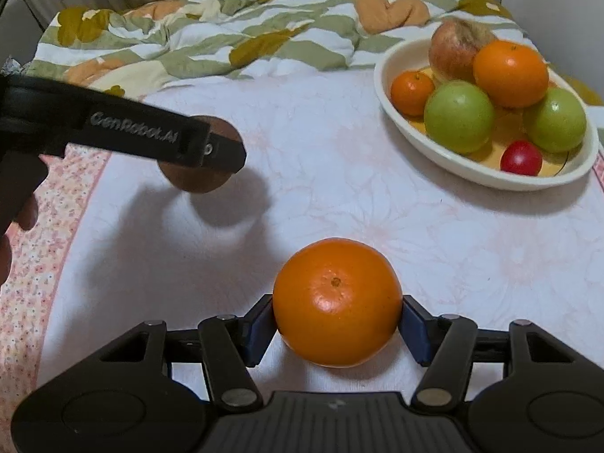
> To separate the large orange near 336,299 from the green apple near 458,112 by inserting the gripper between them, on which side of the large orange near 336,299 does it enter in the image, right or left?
right
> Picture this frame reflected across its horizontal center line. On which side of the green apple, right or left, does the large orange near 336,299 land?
left
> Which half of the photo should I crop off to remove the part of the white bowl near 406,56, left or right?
right
